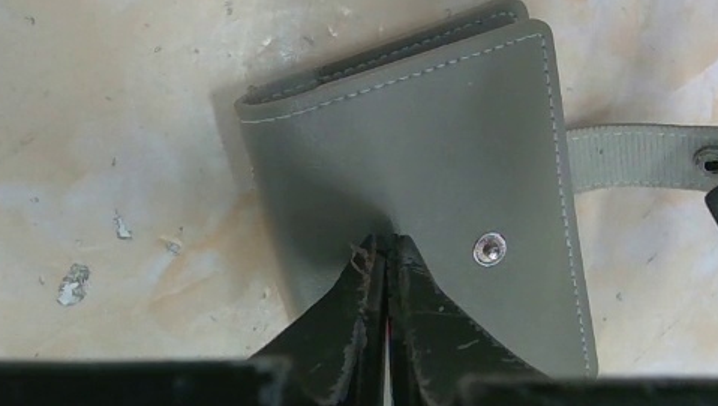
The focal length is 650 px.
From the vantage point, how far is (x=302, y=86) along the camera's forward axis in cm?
14.4

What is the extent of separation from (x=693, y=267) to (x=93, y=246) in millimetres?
198

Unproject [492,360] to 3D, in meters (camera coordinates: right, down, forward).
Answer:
(0.017, 0.020, 0.082)

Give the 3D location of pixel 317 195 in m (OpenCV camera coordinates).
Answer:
(-0.009, -0.002, 0.142)

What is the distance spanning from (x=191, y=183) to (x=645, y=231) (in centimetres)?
14.9

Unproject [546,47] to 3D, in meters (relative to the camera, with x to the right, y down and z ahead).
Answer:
(0.044, -0.036, 0.148)

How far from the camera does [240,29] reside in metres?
0.137

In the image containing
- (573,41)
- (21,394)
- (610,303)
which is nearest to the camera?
(21,394)

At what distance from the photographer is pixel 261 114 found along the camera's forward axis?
0.135m

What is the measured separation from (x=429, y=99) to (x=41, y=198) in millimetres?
82

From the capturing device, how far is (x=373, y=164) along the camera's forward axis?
143 millimetres

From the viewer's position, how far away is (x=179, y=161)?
13.9 cm

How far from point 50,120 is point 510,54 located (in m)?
0.098

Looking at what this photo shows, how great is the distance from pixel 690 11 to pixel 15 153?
0.189 meters

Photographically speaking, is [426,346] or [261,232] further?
[261,232]

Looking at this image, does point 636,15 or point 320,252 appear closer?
point 320,252

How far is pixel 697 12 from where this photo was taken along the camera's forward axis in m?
0.195

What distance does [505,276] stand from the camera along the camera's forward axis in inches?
6.52

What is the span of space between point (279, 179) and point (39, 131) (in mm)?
47

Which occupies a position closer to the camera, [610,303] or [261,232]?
[261,232]

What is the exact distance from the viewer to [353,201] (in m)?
0.145

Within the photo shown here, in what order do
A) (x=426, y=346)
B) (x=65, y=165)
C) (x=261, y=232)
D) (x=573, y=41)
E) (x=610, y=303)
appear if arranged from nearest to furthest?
(x=426, y=346), (x=65, y=165), (x=261, y=232), (x=573, y=41), (x=610, y=303)

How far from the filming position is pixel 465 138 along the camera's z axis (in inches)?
5.86
